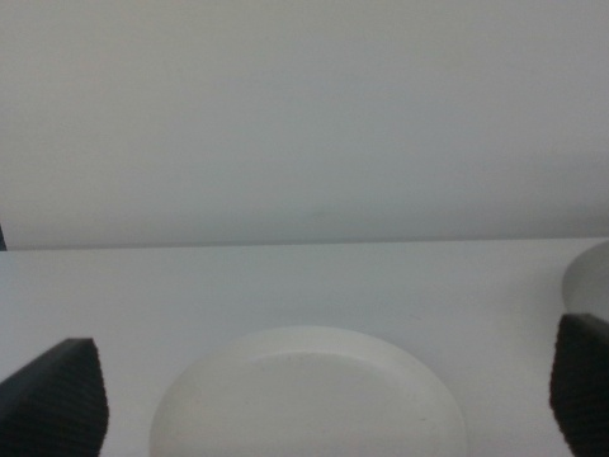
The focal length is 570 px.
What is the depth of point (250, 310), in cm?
49.9
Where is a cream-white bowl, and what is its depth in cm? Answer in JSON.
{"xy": [310, 394], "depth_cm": 40.4}
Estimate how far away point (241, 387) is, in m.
0.408
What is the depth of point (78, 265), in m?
0.568
